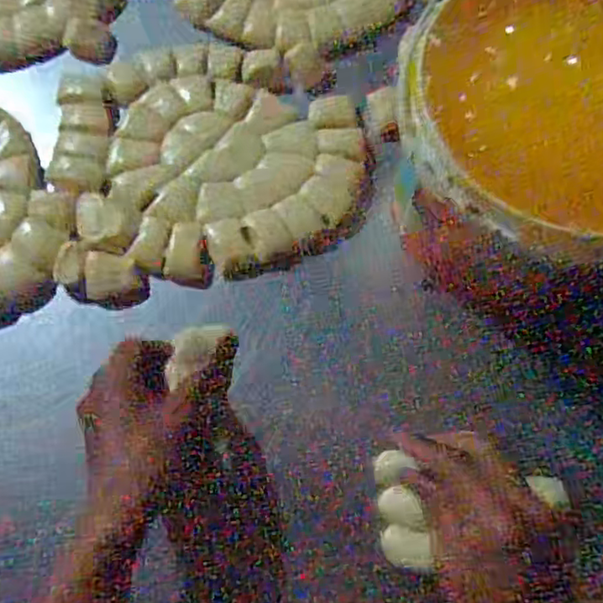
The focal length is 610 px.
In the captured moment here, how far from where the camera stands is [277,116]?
553mm

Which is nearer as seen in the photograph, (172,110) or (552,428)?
(552,428)

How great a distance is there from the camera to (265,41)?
56.8cm

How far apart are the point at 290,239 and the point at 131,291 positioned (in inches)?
5.46

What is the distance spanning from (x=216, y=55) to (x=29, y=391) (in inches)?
13.19

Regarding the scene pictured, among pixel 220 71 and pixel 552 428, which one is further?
pixel 220 71

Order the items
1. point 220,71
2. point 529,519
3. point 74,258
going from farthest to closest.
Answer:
point 220,71 > point 74,258 > point 529,519

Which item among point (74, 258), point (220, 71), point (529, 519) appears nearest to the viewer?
point (529, 519)

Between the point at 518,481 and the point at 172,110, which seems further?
the point at 172,110

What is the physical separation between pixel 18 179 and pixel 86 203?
63mm

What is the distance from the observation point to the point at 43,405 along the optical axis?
18.69 inches

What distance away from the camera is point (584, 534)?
319mm

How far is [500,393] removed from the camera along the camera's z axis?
371 millimetres

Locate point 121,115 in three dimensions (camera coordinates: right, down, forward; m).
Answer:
(-0.159, -0.165, 0.542)

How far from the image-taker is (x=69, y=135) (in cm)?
53.7

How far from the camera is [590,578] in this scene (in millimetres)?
309

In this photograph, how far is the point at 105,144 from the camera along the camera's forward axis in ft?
1.753

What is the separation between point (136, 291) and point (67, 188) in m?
0.109

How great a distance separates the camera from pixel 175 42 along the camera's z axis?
56.5cm

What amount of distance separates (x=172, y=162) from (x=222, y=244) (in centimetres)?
8.6

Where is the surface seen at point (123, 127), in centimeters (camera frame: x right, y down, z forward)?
(-15.6, -15.3, 53.9)

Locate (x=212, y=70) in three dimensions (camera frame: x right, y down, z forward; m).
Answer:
(-0.081, -0.210, 0.557)

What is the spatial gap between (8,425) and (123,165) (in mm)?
231
